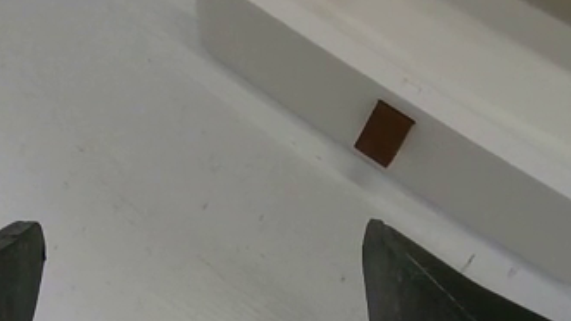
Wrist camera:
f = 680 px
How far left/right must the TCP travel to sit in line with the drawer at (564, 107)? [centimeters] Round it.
Right: 20cm
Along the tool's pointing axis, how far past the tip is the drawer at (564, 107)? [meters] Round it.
About 0.19m
